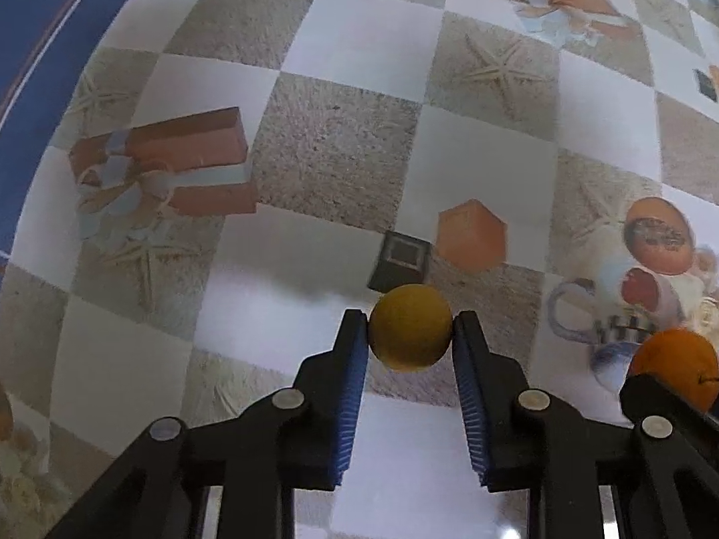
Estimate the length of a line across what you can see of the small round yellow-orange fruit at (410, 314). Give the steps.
Real size ≈ 2.6 cm
Edge pixels: (410, 284), (410, 370)
Size in pixels = 370 - 284 = 86 px
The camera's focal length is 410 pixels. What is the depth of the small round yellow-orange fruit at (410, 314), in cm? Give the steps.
Depth = focal length · real size / size in pixels = 410 · 2.6 / 86 = 12.4 cm
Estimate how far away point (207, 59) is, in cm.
17.2
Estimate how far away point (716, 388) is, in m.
0.11
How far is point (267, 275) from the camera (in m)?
0.15
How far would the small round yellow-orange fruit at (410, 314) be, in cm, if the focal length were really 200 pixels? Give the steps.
Depth = focal length · real size / size in pixels = 200 · 2.6 / 86 = 6.0 cm
